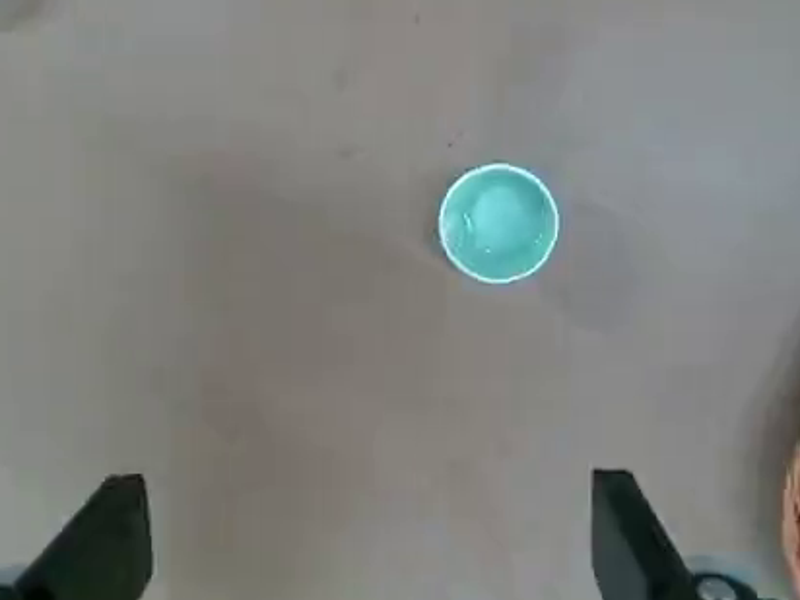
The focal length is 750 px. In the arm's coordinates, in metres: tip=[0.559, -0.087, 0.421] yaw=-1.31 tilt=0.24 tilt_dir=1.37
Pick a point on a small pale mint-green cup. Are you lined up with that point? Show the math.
Small pale mint-green cup: pixel (500, 214)
Where the gripper would land: (527, 278)
Error right in the picture ≈ -0.019 m
Error up in the picture ≈ 0.048 m
Picture right, in the arm's axes = (cos(yaw), sin(yaw)) = (cos(-1.31), sin(-1.31)) = (0.258, -0.966)
Picture up, in the arm's axes = (-sin(yaw), cos(yaw)) = (0.966, 0.258)
Move = error right × picture right + error up × picture up = -0.019 × (0.258, -0.966) + 0.048 × (0.966, 0.258) = (0.041, 0.031) m
Goal = tip + move = (0.559, -0.087) + (0.041, 0.031) = (0.600, -0.056) m
Distance to move = √(0.041² + 0.031²) = 0.051 m
Lined up (within 0.02 m)? 0.051 ≥ 0.02, so no
